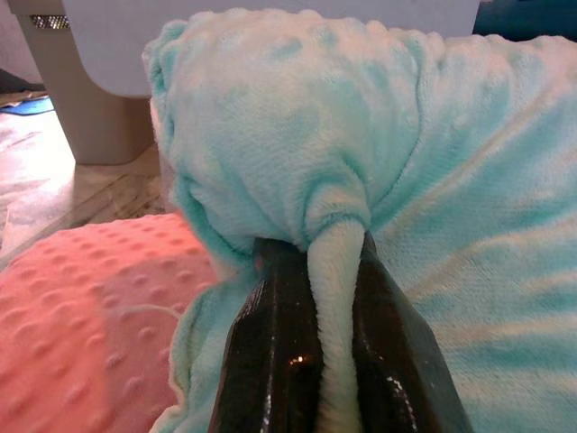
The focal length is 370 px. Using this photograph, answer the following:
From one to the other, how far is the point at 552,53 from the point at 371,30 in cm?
6.3

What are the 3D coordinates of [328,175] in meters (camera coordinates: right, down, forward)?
(0.008, -0.008, 0.075)

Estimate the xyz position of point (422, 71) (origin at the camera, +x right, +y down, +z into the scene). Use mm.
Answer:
(41, -45, 113)

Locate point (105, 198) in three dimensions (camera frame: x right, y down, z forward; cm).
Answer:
(-55.5, -5.6, 109.1)

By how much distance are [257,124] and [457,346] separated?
0.070m

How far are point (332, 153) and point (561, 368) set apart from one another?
7.1 cm

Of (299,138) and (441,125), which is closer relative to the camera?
(299,138)

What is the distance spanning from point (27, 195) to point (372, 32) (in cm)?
128.5

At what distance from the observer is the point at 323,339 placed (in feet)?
0.202

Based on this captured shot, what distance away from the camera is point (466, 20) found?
29.9 centimetres

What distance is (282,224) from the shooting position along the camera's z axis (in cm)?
8.0

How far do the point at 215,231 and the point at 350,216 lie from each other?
40 millimetres

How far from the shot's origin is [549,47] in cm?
12.8

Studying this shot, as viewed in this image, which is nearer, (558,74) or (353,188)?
(353,188)

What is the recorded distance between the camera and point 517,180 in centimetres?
10.5

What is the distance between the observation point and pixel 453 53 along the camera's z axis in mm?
120

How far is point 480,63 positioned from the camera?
0.117m

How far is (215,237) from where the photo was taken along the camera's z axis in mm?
100

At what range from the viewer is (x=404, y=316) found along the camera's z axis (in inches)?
2.47

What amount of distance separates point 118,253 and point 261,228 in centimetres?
21.0

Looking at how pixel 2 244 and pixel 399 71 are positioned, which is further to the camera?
pixel 2 244

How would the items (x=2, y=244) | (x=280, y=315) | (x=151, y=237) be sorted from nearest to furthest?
1. (x=280, y=315)
2. (x=151, y=237)
3. (x=2, y=244)

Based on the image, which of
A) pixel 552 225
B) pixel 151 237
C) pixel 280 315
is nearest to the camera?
pixel 280 315
